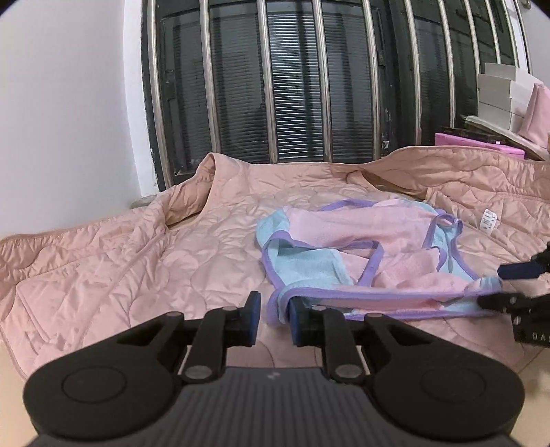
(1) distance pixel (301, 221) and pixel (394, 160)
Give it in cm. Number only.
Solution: 29.4
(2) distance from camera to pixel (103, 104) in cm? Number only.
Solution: 46.6
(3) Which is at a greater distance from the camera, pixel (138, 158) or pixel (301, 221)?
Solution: pixel (138, 158)
